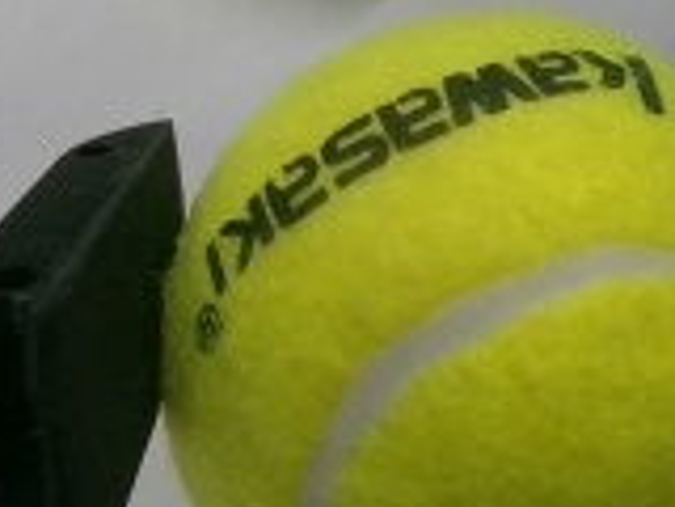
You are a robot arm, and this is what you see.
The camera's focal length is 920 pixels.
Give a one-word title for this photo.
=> Ball
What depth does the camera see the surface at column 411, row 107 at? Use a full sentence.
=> In this image, the depth of the surface at column 411, row 107 is roughly 0.066m.
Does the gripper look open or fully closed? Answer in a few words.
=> Not fully closed
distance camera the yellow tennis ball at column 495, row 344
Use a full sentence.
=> The estimated depth of the yellow tennis ball at column 495, row 344 from the camera is 0.058m.
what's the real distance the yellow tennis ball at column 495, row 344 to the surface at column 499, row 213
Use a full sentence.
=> The actual distance between the yellow tennis ball at column 495, row 344 and the surface at column 499, row 213 is close to 0.009m.
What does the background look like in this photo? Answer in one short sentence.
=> The background is a plain, blurry light grey.
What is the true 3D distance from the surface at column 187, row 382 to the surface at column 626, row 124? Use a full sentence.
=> The real-world distance between the surface at column 187, row 382 and the surface at column 626, row 124 is approximately 0.039m.
